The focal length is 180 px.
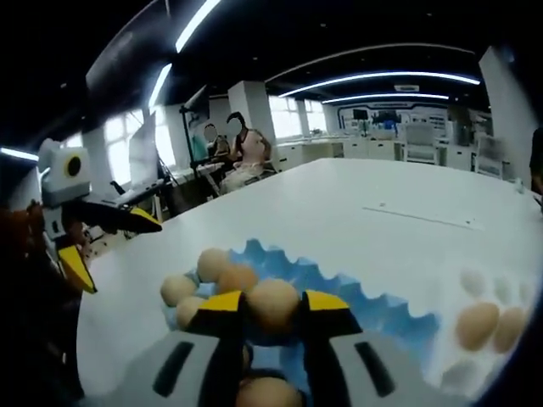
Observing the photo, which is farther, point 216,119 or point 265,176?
point 216,119

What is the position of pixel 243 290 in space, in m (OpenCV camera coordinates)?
(-0.025, 0.067, 0.136)

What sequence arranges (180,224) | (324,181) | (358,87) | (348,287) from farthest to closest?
(358,87) > (324,181) > (180,224) > (348,287)

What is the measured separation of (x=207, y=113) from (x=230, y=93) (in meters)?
3.231

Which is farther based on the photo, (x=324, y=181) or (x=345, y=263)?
(x=324, y=181)

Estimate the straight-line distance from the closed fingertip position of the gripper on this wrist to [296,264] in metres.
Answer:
0.053

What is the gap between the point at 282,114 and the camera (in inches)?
200.15

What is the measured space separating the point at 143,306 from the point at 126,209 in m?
0.136

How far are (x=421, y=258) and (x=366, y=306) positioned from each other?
0.413 ft

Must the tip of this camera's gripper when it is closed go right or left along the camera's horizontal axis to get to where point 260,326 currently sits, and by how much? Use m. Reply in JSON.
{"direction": "left", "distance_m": 0.019}

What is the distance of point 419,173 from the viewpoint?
486mm

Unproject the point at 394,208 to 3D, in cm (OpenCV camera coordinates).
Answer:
(24.6, -0.3, 30.5)

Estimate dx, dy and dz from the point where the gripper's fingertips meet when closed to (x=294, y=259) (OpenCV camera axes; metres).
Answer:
(0.017, 0.013, 0.106)

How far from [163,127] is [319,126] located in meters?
4.799

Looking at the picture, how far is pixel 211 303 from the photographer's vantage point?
84mm

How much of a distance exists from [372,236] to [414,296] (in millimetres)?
126

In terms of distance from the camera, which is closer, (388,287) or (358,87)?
(388,287)

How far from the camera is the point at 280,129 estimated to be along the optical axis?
5.116 m

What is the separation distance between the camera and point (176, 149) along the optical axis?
3.692 meters

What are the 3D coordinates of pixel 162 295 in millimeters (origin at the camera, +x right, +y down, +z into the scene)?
(-116, 90, 143)

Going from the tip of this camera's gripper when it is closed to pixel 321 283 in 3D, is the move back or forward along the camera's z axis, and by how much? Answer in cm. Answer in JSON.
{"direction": "forward", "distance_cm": 2.8}

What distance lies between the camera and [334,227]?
291 mm

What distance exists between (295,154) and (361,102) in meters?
4.509

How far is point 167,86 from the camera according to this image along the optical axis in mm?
2635

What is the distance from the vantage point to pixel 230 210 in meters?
0.457

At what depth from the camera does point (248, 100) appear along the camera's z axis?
3.567 metres

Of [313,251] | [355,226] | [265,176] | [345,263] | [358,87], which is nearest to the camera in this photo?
[345,263]
